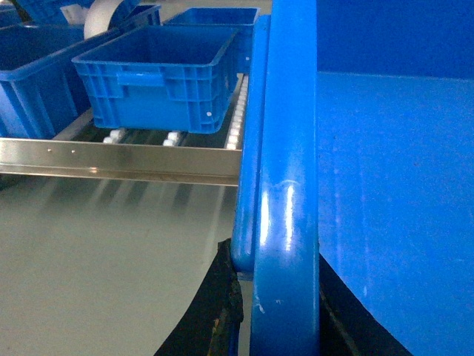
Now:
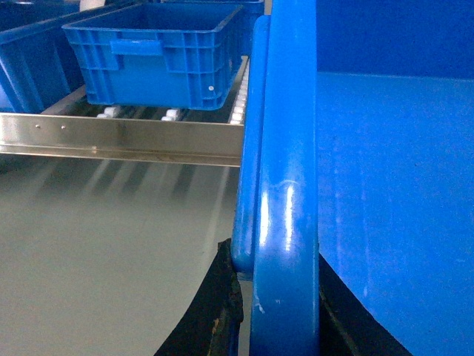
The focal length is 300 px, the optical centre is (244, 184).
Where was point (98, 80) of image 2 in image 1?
[105, 106]
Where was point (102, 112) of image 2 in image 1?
[108, 135]
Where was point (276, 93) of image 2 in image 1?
moved
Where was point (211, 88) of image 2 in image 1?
[209, 114]
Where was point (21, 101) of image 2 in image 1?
[34, 128]
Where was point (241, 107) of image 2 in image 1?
[237, 129]
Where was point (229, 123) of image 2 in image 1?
[226, 147]
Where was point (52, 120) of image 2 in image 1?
[62, 145]
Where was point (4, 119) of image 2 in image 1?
[18, 144]
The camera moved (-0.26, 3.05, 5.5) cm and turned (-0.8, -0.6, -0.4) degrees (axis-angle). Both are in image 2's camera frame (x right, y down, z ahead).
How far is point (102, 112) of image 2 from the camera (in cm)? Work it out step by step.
Match in image 1: (108, 135)
Lens distortion: small
With the camera's turn undone = (108, 135) rotated by (0.8, 0.6, 0.4) degrees = (112, 130)
Parallax in y = 130 − 112 = 18 px
Pixels from centre = 130 − 184 = -54 px
Depth = (focal length × move down − pixels from centre × move ahead) / parallax = (300 × 3.05 − (-54) × 5.5) / 18 = (915 − (-297)) / 18 = 1212 / 18 = 67.3 cm
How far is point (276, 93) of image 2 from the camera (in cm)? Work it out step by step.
Match in image 1: it moved, so can't triangulate
Depth ≈ 8.8 cm
